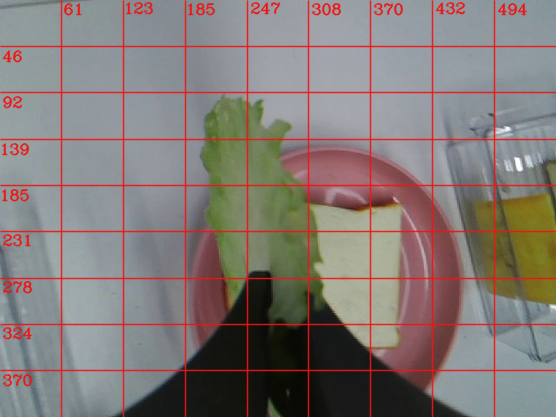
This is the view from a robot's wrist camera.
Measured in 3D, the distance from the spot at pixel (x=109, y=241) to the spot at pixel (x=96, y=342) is 7 cm.
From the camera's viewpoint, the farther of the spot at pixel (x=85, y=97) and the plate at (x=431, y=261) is the plate at (x=431, y=261).
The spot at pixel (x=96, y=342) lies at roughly 28 cm from the camera.
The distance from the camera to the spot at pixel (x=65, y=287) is 28 cm.
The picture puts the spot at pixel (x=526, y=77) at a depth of 40 cm.
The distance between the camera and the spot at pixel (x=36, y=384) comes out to 27 cm.
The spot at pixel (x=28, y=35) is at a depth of 29 cm.
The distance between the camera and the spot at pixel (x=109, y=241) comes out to 29 cm.
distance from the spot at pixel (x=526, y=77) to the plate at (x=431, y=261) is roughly 20 cm
